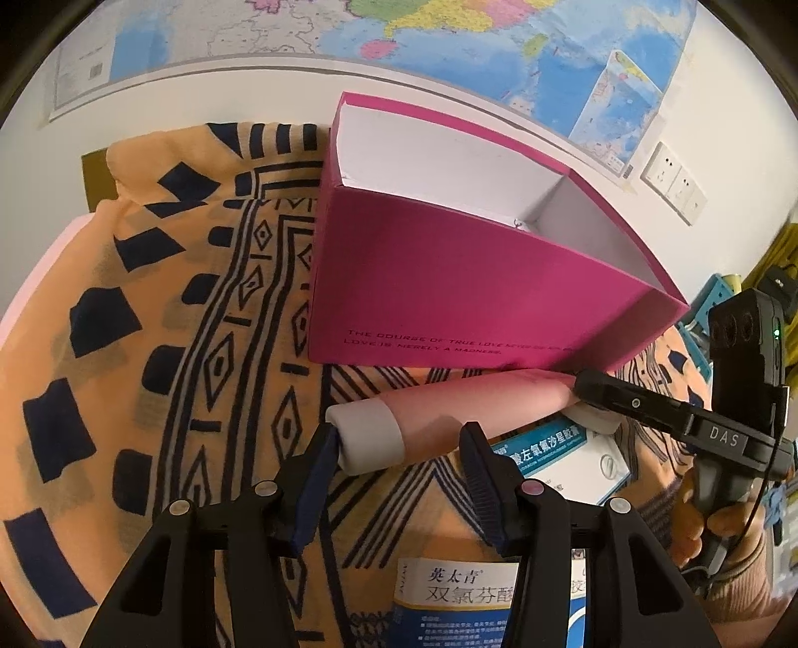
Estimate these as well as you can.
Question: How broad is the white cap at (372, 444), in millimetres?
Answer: I'd estimate 23 millimetres.

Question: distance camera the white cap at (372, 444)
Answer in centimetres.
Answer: 11.6 centimetres or so.

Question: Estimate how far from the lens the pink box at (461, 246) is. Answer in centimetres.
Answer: Roughly 11.2 centimetres from the viewpoint.

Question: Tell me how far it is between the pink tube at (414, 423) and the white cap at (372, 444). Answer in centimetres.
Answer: Straight line: 1.9 centimetres.

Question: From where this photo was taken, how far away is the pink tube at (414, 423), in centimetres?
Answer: 12.5 centimetres from the camera.

